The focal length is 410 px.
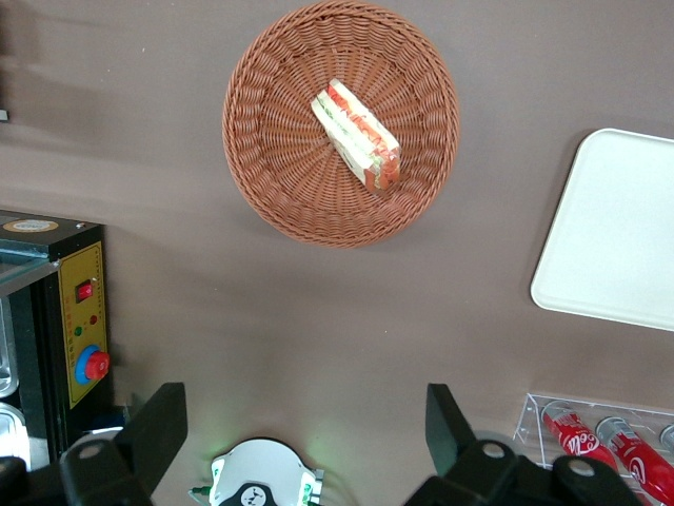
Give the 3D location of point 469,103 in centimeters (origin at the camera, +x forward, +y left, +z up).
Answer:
(53.6, -17.0, 20.4)

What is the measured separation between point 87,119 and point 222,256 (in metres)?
0.261

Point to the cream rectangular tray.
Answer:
[620, 233]

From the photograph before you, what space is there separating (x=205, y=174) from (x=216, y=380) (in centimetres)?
34.3

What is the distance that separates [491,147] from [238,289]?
0.422 metres

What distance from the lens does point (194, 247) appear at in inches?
24.21

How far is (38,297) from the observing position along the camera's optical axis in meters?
0.504

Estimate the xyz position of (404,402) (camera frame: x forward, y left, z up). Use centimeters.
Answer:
(68.8, -11.0, -24.2)

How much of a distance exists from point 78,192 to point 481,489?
670 millimetres

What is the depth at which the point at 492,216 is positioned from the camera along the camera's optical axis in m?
0.582

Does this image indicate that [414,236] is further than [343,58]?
Yes

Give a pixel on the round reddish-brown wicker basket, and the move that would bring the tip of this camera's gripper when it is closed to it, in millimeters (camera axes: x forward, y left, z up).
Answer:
(274, 158), offset (397, 78, 189)

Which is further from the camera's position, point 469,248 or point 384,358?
point 384,358

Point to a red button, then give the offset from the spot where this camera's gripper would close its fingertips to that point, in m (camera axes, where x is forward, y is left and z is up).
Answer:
(92,319), offset (0.442, 0.357, -0.039)

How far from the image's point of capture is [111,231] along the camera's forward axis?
611 mm

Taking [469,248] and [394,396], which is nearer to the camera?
[469,248]

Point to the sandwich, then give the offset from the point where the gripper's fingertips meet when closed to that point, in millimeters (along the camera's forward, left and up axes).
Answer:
(355,135), offset (298, -30, 191)

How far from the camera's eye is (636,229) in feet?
1.890

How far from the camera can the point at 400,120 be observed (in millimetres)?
538

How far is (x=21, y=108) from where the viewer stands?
55.9cm

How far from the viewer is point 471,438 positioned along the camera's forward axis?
114 mm
